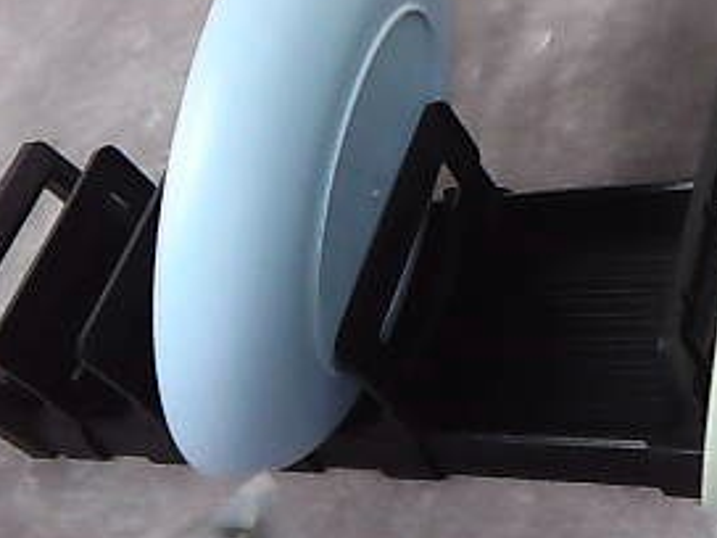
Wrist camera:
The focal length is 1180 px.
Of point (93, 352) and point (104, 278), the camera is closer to point (93, 352).
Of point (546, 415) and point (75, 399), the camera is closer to point (546, 415).
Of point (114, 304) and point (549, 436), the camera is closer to point (549, 436).
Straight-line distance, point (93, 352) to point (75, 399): 6.9 cm.
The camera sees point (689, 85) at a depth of 46.3 cm.
